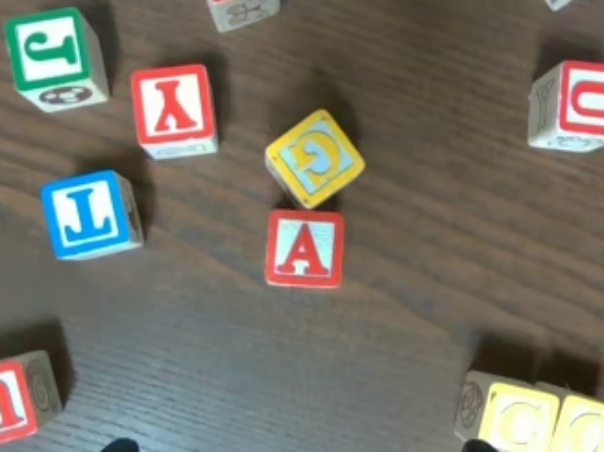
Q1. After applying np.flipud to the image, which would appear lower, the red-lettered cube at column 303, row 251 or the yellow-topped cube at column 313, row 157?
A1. The yellow-topped cube.

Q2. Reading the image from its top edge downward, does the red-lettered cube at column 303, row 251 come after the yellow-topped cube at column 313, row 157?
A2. Yes.

